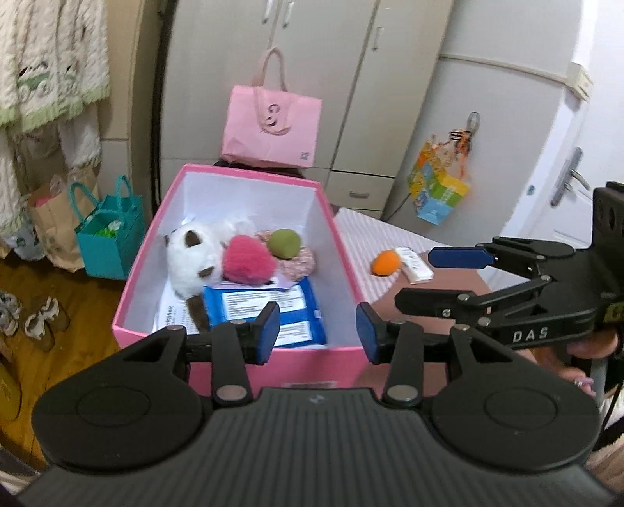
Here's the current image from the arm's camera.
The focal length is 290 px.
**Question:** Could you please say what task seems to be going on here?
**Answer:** It looks like someone is using hand-held grippers to put items into a box or take them out of it.

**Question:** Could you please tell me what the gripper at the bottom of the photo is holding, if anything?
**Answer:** The gripper does not appear to be holding anything, as its jaws are open with nothing gripped between them.

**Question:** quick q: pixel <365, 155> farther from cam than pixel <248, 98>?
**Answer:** yes

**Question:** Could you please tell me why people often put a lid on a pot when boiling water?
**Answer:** A lid keeps the heat in, so the water boils sooner and uses less energy.

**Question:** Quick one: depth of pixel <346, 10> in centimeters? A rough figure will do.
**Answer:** 81 centimetres

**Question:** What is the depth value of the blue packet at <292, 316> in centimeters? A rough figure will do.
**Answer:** 32 centimetres

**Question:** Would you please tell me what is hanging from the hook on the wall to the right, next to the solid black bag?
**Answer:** There is no solid black bag on that hook; the bag hanging there is a colourful one with yellow and blue on it.

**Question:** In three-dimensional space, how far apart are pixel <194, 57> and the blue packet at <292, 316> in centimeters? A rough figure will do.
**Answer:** 93 centimetres

